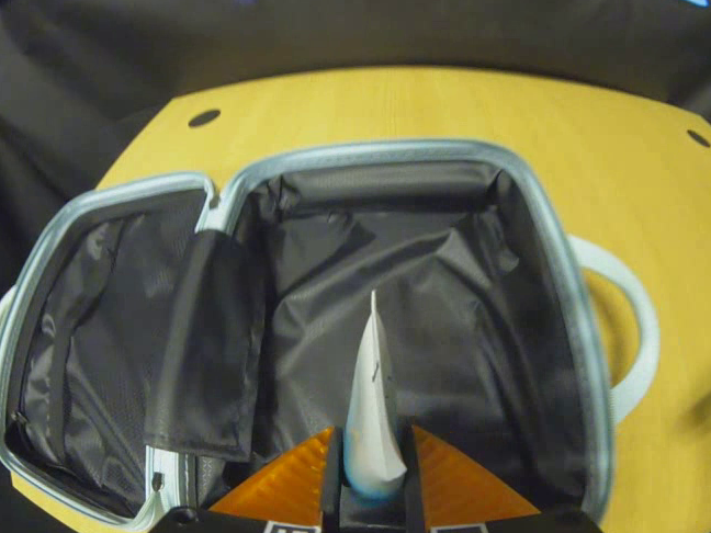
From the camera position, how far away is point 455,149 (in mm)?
234

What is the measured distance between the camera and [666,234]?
10.30 inches

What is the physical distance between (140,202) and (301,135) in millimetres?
210

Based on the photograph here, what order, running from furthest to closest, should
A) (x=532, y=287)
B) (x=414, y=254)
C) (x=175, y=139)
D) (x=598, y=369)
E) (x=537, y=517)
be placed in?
(x=175, y=139) > (x=414, y=254) > (x=532, y=287) > (x=598, y=369) > (x=537, y=517)

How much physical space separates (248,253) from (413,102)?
334 mm

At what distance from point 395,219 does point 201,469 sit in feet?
0.80

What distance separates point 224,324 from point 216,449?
8.7 centimetres

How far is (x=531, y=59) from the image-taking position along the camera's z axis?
1.421 ft

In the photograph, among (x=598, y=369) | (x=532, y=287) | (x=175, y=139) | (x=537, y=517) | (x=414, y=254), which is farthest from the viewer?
(x=175, y=139)

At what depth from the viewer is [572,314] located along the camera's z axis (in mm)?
162

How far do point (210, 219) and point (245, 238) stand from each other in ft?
0.10

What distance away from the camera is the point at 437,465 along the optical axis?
99mm

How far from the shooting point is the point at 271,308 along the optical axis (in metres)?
0.25

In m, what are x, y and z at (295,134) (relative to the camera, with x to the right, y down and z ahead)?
(-0.076, -0.187, 0.405)

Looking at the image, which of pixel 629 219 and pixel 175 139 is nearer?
pixel 629 219

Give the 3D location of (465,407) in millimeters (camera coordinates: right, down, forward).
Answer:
(70, 101, 199)

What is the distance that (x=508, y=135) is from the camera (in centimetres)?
36.5

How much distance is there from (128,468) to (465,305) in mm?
288

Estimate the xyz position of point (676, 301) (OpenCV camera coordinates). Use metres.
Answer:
(0.294, 0.029, 0.220)

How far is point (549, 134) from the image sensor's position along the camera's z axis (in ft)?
1.20

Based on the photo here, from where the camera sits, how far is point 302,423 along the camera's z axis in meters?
0.20

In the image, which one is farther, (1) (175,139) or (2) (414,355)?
(1) (175,139)

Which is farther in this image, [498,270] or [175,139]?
[175,139]
